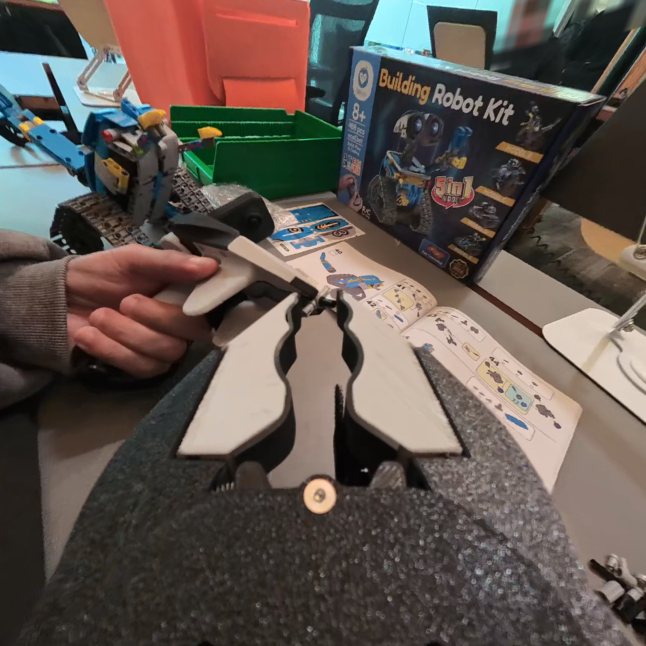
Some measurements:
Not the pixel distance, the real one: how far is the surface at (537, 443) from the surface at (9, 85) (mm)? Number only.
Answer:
1446
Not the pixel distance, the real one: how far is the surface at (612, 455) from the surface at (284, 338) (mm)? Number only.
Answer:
348
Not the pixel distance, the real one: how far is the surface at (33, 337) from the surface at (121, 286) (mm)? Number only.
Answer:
60
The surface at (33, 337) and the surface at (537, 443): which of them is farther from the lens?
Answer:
surface at (537, 443)
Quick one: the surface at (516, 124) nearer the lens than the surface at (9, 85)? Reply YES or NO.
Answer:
YES
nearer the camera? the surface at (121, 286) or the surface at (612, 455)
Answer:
surface at (121, 286)
